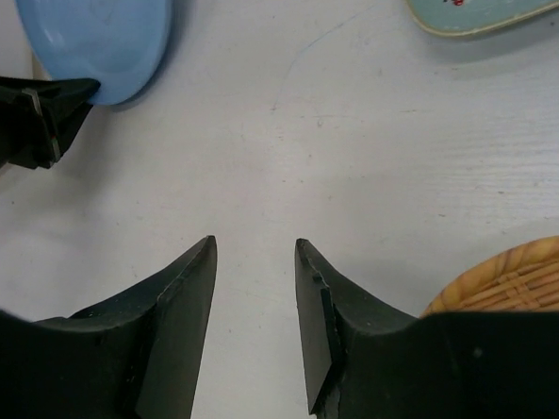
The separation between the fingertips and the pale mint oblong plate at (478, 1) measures 15.9 centimetres.
